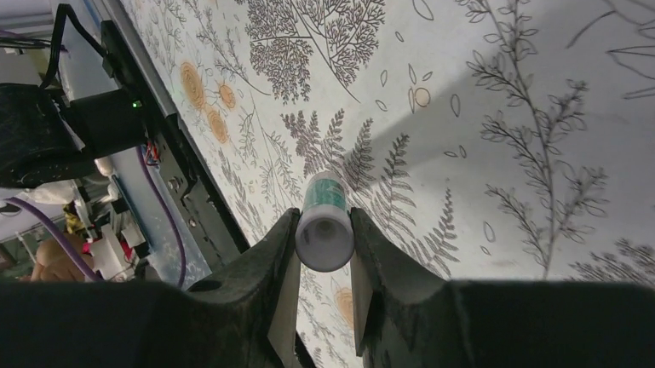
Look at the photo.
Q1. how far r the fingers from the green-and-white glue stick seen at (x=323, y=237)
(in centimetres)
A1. 2.9 cm in a straight line.

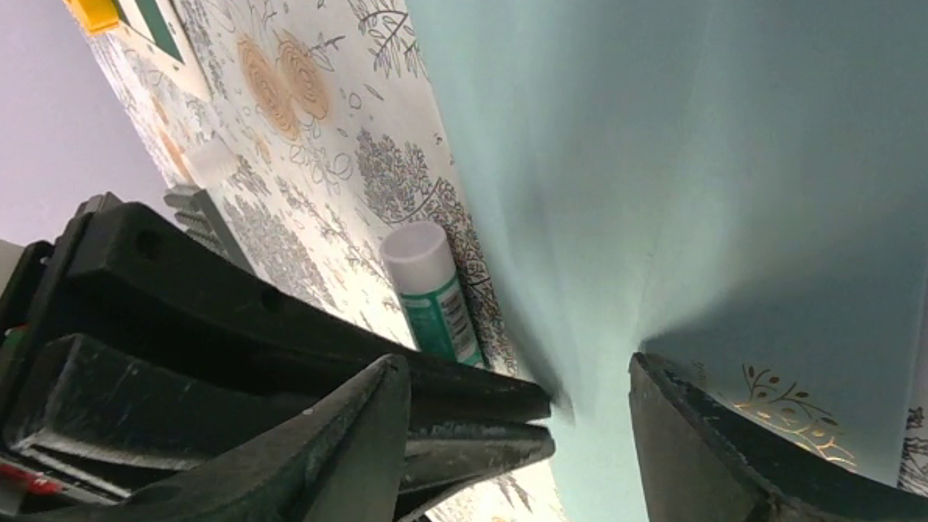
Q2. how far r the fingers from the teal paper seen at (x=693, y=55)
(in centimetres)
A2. 7.8 cm in a straight line.

